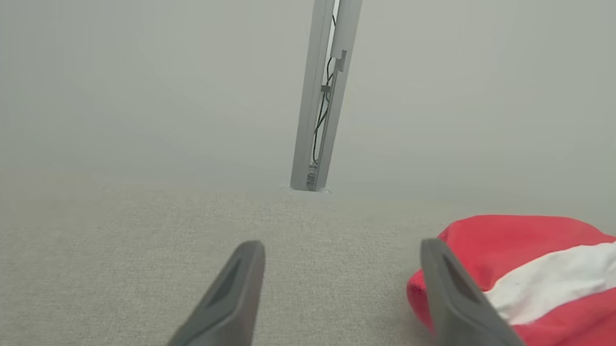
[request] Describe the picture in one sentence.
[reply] Two dark gripper fingers reach over a plain grey speckled surface, with a crumpled red and white piece of fabric on the right and a grey metal post with a cable running along it against a pale background.
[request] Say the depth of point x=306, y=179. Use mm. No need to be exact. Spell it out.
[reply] seven hundred seventy millimetres
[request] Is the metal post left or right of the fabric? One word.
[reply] Left
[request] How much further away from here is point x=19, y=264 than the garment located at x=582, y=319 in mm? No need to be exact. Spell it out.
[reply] sixty-eight millimetres
